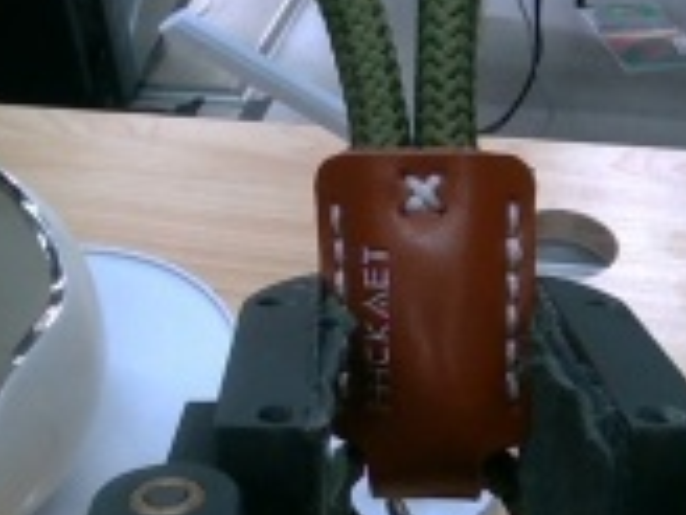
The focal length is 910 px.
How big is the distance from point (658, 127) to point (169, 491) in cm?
174.7

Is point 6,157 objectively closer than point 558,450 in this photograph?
No

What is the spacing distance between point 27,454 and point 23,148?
28.2 centimetres

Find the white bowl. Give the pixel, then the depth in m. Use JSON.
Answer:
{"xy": [35, 370], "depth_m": 0.233}

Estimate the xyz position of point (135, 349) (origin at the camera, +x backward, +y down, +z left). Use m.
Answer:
(-0.340, 0.035, 0.077)

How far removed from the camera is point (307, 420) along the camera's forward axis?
74mm

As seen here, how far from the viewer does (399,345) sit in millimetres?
91

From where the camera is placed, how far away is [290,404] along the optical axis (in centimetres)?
7.5

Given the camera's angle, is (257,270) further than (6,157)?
No

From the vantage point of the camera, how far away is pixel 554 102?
177.7 centimetres

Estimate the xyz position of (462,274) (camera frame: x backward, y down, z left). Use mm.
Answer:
(-89, 2, -12)

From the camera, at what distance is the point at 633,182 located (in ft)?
1.425

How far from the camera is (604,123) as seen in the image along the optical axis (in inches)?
67.22

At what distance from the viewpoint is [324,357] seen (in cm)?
8.5

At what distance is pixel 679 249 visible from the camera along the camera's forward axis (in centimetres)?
39.4

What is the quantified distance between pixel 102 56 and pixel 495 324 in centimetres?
161.1

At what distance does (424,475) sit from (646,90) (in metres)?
1.841
